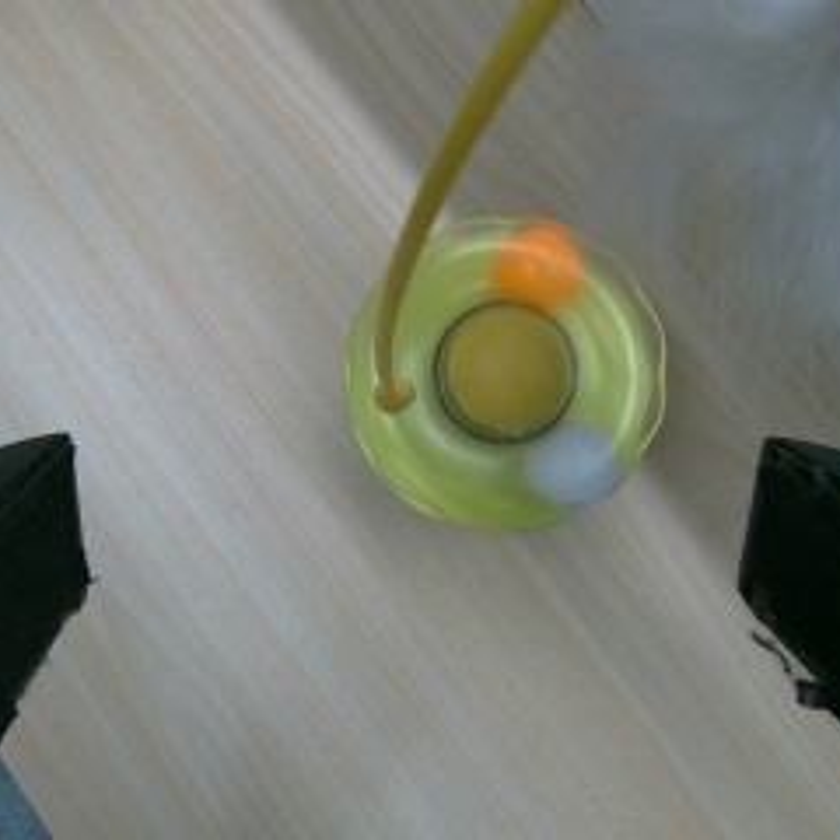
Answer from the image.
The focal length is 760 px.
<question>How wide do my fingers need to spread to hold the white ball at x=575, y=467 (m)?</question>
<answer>around 0.022 meters</answer>
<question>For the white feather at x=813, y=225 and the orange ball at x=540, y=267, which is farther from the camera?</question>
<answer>the white feather</answer>
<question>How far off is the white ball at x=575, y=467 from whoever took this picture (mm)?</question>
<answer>around 198 millimeters</answer>
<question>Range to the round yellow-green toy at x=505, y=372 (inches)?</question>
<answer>around 7.9 inches</answer>
